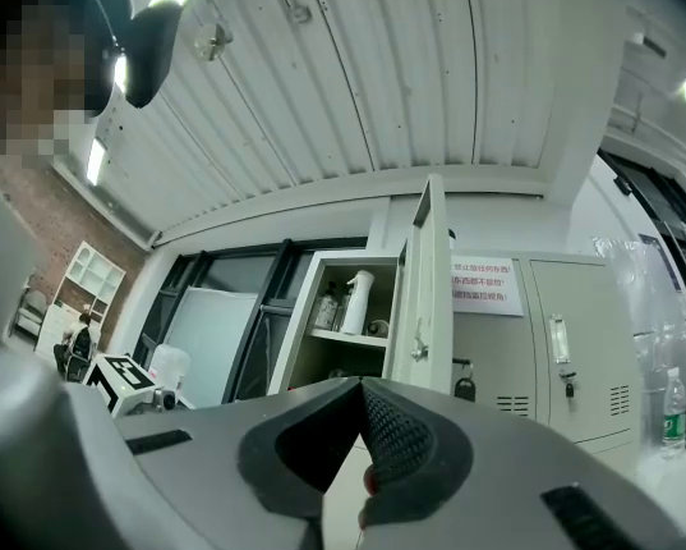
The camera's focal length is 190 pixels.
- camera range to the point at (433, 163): 1.19 metres
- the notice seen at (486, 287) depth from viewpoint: 0.36 metres
